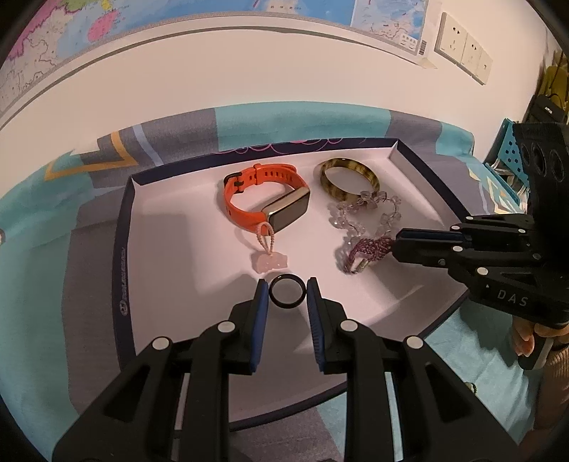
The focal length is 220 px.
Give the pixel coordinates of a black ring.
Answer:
[286,292]

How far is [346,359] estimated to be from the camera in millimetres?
65

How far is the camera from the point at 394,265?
0.155m

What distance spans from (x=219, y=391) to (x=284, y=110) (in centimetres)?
25.7

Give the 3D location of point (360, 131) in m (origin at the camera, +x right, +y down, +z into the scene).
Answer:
(0.106, -0.138, 0.275)

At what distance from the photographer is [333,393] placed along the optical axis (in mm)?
76

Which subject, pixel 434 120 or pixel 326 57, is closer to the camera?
pixel 326 57

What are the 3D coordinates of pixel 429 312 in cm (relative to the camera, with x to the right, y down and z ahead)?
(10.9, 6.3, 13.1)

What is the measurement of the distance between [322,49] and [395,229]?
21.8 centimetres

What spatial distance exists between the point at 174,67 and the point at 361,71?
0.753 feet

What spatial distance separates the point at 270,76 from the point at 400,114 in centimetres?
22.1

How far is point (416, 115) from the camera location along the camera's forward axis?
12.00 inches

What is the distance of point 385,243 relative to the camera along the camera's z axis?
0.152 meters

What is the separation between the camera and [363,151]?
0.227 metres

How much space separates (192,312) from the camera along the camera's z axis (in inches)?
4.61

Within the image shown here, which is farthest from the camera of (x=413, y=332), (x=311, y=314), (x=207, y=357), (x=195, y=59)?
(x=195, y=59)

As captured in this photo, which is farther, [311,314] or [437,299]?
[437,299]

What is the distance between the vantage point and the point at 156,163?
0.683 feet
